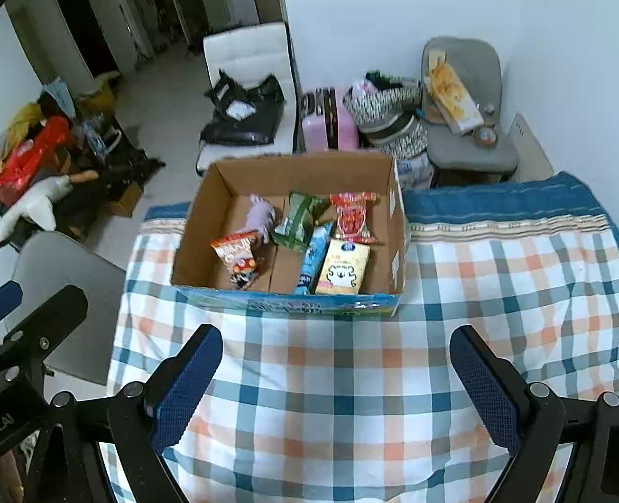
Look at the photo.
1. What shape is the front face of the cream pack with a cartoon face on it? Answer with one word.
Rectangular
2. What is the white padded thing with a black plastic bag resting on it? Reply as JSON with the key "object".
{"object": "chair"}
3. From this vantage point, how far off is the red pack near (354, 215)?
48.9 centimetres
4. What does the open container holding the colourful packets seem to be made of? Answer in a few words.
Brown cardboard
